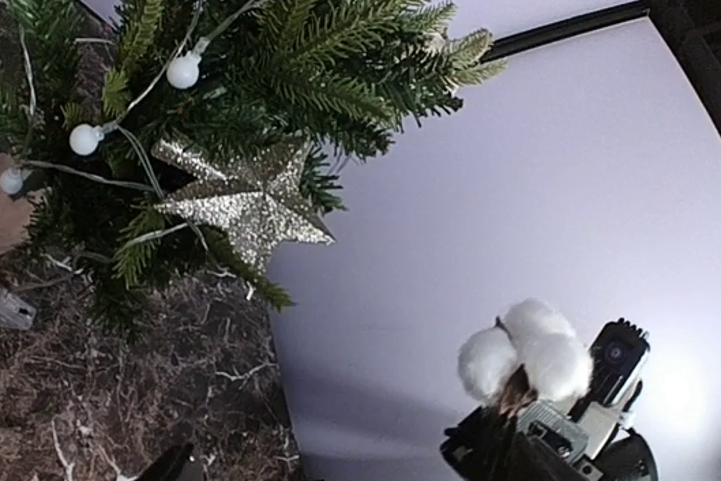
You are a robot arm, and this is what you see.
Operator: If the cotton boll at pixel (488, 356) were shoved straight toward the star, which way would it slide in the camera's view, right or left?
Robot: left
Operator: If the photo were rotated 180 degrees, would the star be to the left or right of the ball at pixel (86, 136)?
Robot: left
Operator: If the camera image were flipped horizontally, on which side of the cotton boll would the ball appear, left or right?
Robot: right
